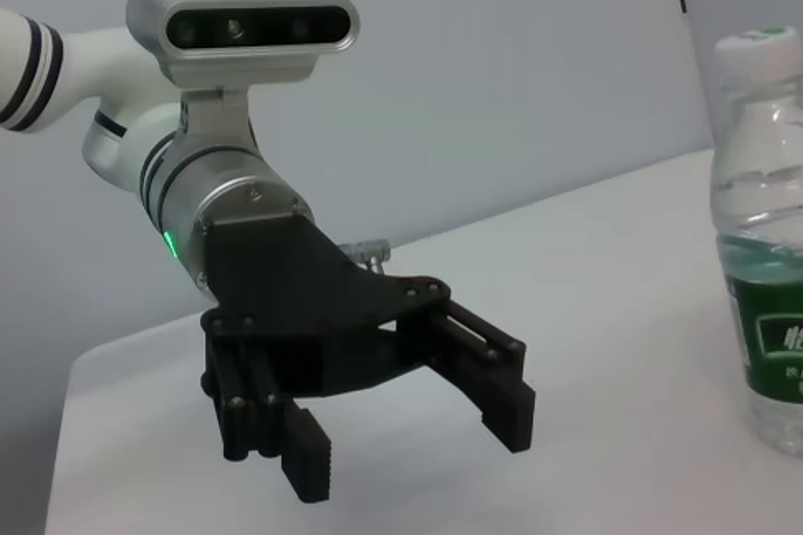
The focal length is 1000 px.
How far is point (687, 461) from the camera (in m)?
0.453
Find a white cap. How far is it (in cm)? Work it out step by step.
Location: (757, 57)
Opposite edges: (754, 32), (764, 83)
Size in pixels = sqrt((764 - 754)**2 + (83 - 32)**2) = 52 px
True size ~ 2.1 cm
Depth = focal length * true size / size in pixels = 1000 * 2.1 / 52 = 40.4 cm
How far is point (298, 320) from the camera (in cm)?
34.1
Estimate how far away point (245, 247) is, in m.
0.391
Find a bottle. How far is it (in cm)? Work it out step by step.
Location: (778, 168)
Opposite edges: (780, 28), (780, 449)
Size in pixels = 449 - 28 = 421 px
True size ~ 18.0 cm
Depth = focal length * true size / size in pixels = 1000 * 18.0 / 421 = 42.8 cm
